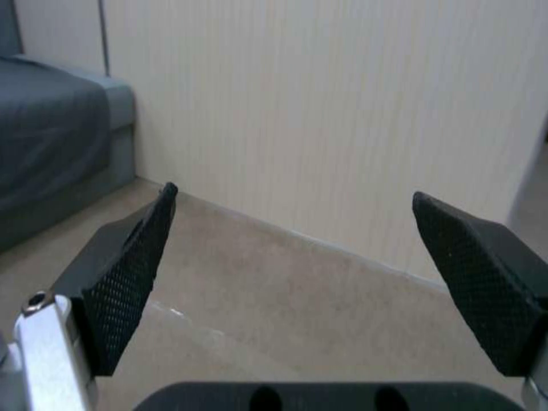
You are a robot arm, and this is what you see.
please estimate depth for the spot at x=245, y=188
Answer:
0.990 metres
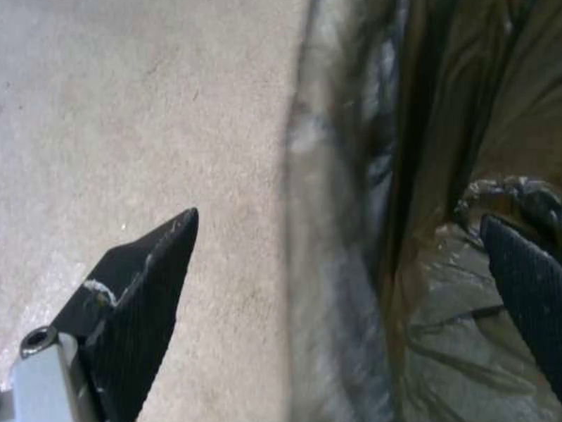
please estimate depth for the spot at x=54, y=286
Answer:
0.368 metres
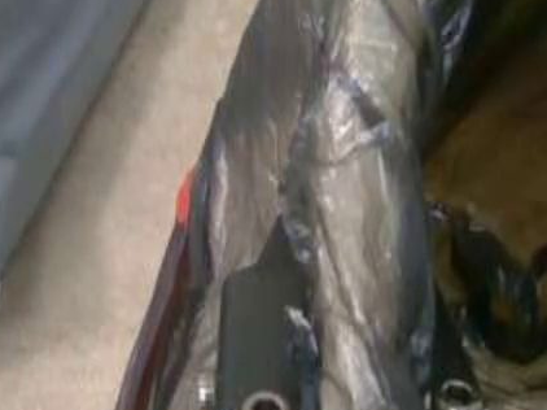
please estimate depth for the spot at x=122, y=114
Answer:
0.741 metres
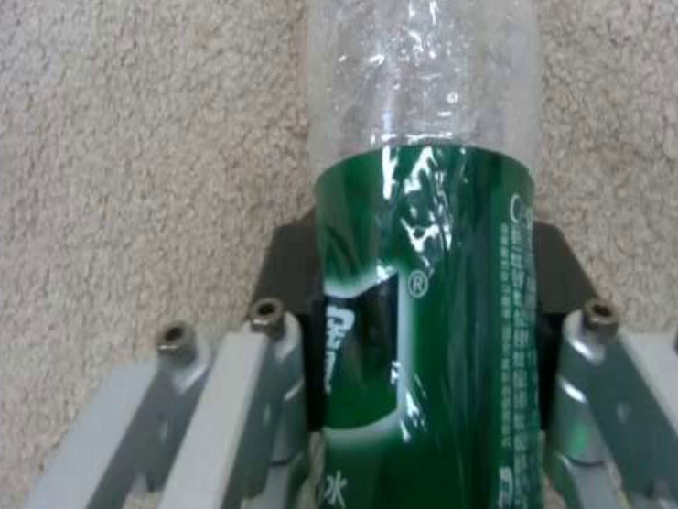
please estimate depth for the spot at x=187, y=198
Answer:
0.153 metres
